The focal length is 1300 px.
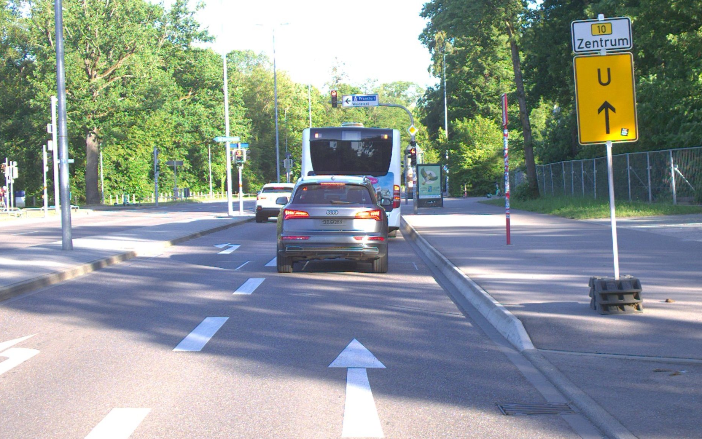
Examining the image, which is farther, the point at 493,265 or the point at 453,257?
the point at 453,257

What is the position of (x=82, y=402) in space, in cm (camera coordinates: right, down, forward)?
(-187, 126, 910)

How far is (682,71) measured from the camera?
4586 cm

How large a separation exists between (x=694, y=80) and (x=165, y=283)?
1185 inches

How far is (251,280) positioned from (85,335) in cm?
737

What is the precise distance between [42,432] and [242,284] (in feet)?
37.2

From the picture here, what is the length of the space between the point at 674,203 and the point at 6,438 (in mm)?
36692

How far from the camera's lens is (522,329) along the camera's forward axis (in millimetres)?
12674

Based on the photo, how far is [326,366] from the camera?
1102 cm

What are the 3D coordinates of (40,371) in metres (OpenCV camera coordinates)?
(-2.50, 1.22, 10.49)

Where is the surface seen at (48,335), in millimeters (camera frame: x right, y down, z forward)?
(-2962, 1129, 12781)

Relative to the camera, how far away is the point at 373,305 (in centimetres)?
1618

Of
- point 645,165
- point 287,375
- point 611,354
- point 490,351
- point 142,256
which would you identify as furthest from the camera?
point 645,165

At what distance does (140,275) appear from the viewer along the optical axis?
2087 centimetres

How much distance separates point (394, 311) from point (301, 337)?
9.35ft

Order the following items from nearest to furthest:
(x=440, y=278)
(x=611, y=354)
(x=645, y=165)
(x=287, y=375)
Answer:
(x=287, y=375) → (x=611, y=354) → (x=440, y=278) → (x=645, y=165)

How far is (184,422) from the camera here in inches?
330

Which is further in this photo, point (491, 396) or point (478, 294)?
point (478, 294)

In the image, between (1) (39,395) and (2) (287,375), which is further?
(2) (287,375)

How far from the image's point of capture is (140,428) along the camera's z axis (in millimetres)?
8149

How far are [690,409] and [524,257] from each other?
13508mm

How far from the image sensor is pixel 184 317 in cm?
1463

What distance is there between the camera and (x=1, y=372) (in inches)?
410
